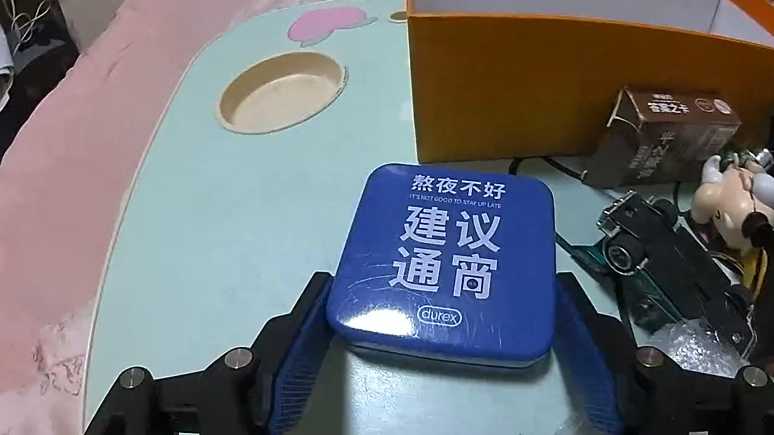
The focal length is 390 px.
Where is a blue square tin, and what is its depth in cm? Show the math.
Pixel: (449, 257)
Endpoints: (342, 251), (554, 277)
Apparent size = √((554 − 342)² + (277 − 251)²) = 214 px
Actual size ≈ 6.4 cm
Distance = focal length × actual size / apparent size = 390 × 6.4 / 214 = 11.7 cm
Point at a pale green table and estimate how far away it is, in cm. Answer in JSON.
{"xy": [202, 238], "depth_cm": 14.2}
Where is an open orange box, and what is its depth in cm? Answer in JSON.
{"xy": [544, 80], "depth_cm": 13.4}
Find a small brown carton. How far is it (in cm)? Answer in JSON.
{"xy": [671, 130], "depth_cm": 13.0}
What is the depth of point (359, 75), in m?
0.212
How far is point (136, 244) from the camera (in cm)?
13.7
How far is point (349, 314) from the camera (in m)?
0.103
